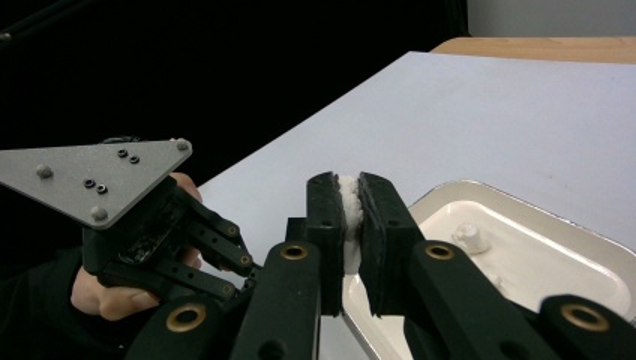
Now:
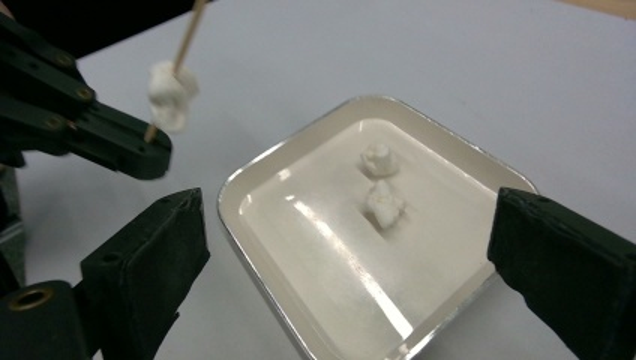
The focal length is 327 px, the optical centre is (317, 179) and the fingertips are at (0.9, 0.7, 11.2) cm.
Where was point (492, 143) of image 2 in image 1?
[588, 213]
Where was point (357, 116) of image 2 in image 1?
[445, 200]
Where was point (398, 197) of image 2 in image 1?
[493, 273]
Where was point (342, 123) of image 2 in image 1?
[431, 208]
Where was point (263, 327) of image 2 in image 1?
out of view
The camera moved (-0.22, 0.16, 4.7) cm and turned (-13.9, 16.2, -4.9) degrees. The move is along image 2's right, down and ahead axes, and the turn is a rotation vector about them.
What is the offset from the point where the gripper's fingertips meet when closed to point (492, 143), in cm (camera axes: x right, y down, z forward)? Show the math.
Match in image 1: (588, 213)
Lens distortion: small
Corrected for the turn = (588, 213) rotated by (13.9, -16.2, 4.9) degrees = (458, 150)
Shift in x = 458 − 492 = -34 px
Pixels from centre = 458 − 317 = 141 px
Depth = (focal length × move right − pixels from centre × move ahead) ÷ shift = (327 × (-0.22) − 141 × 4.7) ÷ (-34) = (-71.94 − 662.7) ÷ (-34) = -734.64 ÷ (-34) = 21.6 cm
Right of the camera = (x − centre x) × depth ÷ focal length = (492 − 317) × 21.6 ÷ 327 = 11.6 cm
Down from the camera = (y − centre y) × depth ÷ focal length = (143 − 179) × 21.6 ÷ 327 = -2.4 cm
Offset = (right, down, depth) − fingertips = (11.6, -2.4, 21.6) − (0.9, 0.7, 11.2) = (10.7, -3.1, 10.4) cm
Between the fingers? no
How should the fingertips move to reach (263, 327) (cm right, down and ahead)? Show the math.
Match in image 1: out of view, so can't triangulate
Estimated depth ≈ 17.3 cm
Right of the camera = (x − centre x) × depth ÷ focal length = (263 − 317) × 17.3 ÷ 327 = -2.9 cm
Down from the camera = (y − centre y) × depth ÷ focal length = (327 − 179) × 17.3 ÷ 327 = 7.8 cm
Offset = (right, down, depth) − fingertips = (-2.9, 7.8, 17.3) − (0.9, 0.7, 11.2) = (-3.8, 7.1, 6.1) cm
Between the fingers? no
